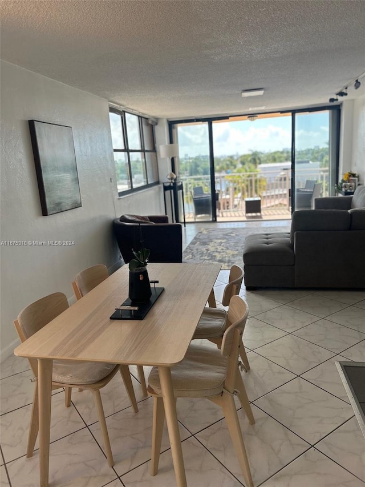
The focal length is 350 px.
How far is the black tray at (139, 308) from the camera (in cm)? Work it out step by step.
Endpoints: (109, 318), (164, 288)
Real span: about 31.3 cm
Span in the image = sqrt((164 - 109)^2 + (318 - 288)^2) = 63 px
Distance = focal length * real span / span in the image = 350 * 31.3 / 63 = 173.9 cm
